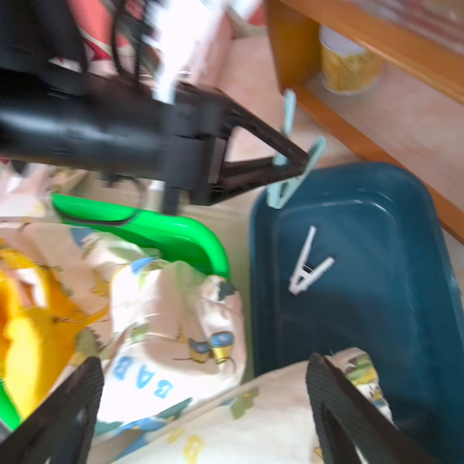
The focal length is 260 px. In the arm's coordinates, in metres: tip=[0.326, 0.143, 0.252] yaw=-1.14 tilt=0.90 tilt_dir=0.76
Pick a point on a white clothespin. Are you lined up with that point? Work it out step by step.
White clothespin: at (304, 277)
Spot straight below the gripper: (280, 345)
Gap right in the image ≈ 0.034 m
Gap up in the image ≈ 0.070 m
Image right, in the arm's axes = (cos(yaw), sin(yaw)) = (cos(-1.14), sin(-1.14)) = (0.418, -0.909)
Image up, in the arm's axes = (-sin(yaw), cos(yaw)) = (0.909, 0.418)
Move = gap right · image right + gap up · image up = 0.034 · (0.418, -0.909) + 0.070 · (0.909, 0.418) = (0.078, -0.002) m
New position = tip + move = (0.326, 0.143) + (0.078, -0.002) = (0.404, 0.141) m
Length of the move = √(0.078² + (-0.002)²) = 0.078 m
Lined up (within 0.02 m)? 0.078 ≥ 0.02, so no
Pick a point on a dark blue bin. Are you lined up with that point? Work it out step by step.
Dark blue bin: at (383, 305)
Spot straight below the gripper: (280, 345)
Gap right in the image ≈ 0.108 m
Gap up in the image ≈ 0.038 m
Image right, in the arm's axes = (cos(yaw), sin(yaw)) = (cos(-1.14), sin(-1.14)) = (0.418, -0.909)
Image up, in the arm's axes = (-sin(yaw), cos(yaw)) = (0.909, 0.418)
Move = gap right · image right + gap up · image up = 0.108 · (0.418, -0.909) + 0.038 · (0.909, 0.418) = (0.080, -0.082) m
New position = tip + move = (0.326, 0.143) + (0.080, -0.082) = (0.406, 0.061) m
Length of the move = √(0.080² + (-0.082)²) = 0.115 m
Lined up (within 0.02 m)? 0.115 ≥ 0.02, so no
